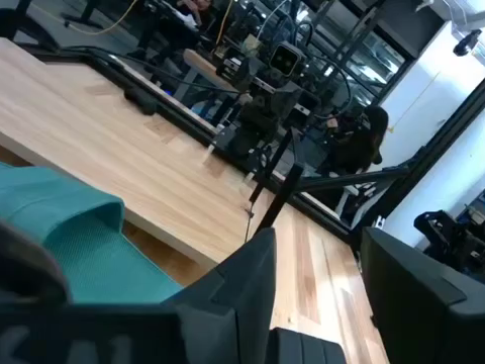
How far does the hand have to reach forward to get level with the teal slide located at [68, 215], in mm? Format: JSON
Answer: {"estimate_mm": 107}
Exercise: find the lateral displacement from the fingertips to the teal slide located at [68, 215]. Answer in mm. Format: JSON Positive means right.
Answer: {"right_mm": -165}
